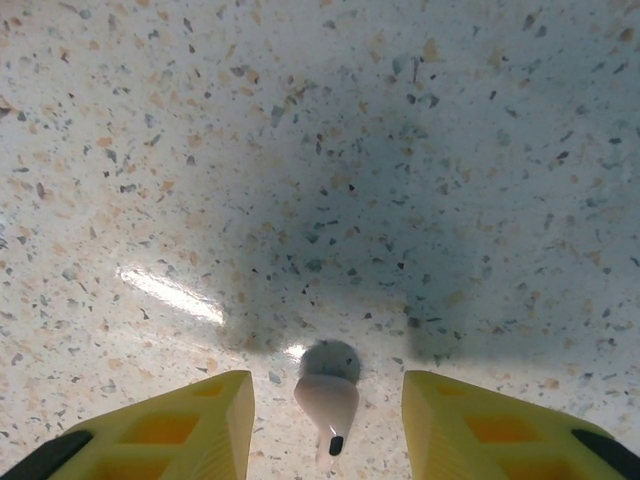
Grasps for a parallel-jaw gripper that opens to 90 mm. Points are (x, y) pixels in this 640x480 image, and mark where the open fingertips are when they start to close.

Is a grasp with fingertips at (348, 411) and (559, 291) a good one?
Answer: No

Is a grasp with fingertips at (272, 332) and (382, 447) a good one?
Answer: Yes

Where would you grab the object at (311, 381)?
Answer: [[282, 425], [385, 353]]

